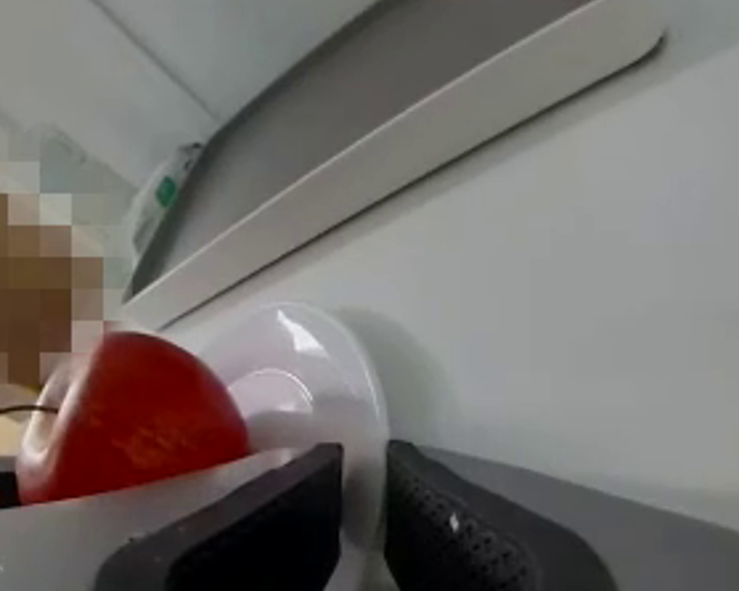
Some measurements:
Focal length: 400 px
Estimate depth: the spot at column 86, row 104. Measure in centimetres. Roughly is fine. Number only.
51
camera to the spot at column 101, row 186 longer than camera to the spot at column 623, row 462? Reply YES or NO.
YES
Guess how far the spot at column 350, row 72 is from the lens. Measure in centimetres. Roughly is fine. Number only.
30
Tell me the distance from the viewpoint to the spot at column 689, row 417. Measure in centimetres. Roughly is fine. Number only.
7
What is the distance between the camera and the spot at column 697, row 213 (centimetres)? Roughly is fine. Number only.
9
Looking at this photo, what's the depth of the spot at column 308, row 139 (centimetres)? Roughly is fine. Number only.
28
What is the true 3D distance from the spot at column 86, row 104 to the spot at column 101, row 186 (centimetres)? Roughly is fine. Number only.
21
